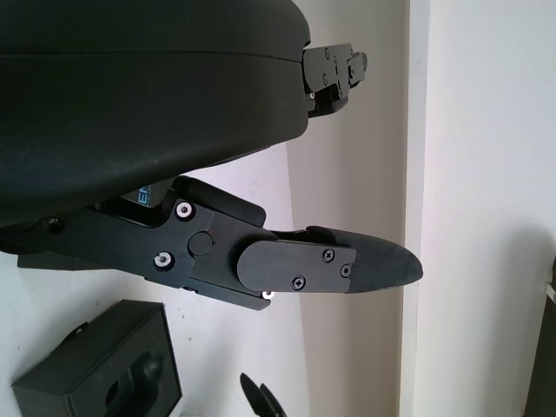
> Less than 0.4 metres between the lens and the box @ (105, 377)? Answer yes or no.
yes
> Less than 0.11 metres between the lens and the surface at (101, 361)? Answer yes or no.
no
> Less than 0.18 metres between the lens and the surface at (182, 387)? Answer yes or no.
no
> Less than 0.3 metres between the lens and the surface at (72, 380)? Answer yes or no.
yes
